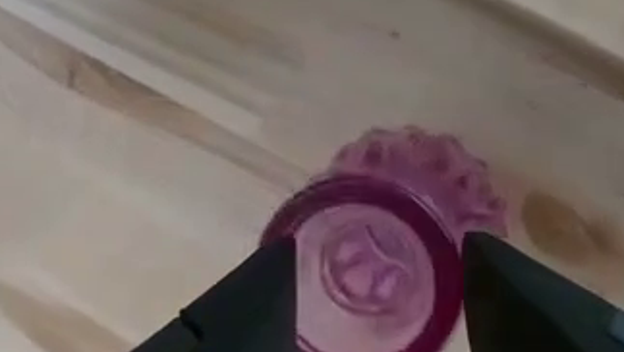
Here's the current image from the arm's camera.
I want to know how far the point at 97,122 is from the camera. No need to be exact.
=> Around 25 cm.
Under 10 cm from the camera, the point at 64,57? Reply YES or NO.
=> NO.
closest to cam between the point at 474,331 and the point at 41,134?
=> The point at 474,331.
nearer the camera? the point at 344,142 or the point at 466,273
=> The point at 466,273.
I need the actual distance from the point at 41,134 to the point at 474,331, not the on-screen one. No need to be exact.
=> Around 21 cm.
